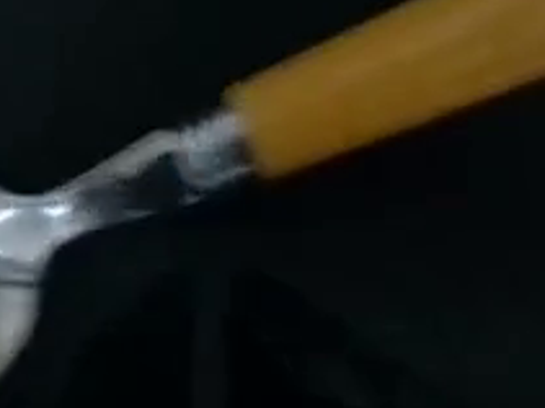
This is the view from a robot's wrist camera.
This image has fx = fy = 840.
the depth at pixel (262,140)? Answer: 12.4 cm
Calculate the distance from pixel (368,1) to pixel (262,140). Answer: 2.6 cm
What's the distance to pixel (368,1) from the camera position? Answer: 12.6 cm
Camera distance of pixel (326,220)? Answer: 13.2 cm
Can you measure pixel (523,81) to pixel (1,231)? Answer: 8.0 cm
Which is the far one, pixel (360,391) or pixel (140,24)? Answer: pixel (140,24)
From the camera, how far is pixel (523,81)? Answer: 12.3 cm
